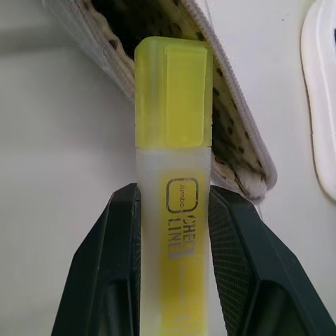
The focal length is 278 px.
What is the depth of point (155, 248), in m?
0.092
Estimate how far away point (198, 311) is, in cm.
9.9
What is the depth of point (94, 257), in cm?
6.3
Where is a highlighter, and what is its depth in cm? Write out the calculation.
Pixel: (173, 140)
Edges: (137, 186), (209, 186)
Size in the image = 209 - 137 = 72 px
Physical size ≈ 2.4 cm
Distance = focal length * physical size / size in the image = 278 * 2.4 / 72 = 9.3 cm
